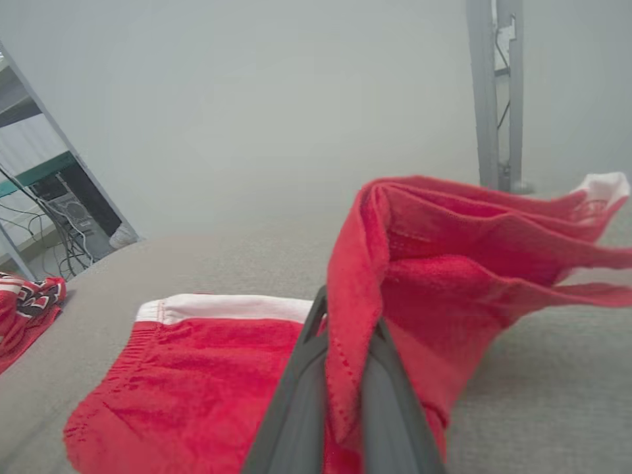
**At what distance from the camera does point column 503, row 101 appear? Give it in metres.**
0.522 metres

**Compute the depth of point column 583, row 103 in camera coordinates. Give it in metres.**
0.475 metres

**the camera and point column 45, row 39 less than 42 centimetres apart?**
No

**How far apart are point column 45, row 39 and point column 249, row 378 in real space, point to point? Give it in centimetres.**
93.2 centimetres

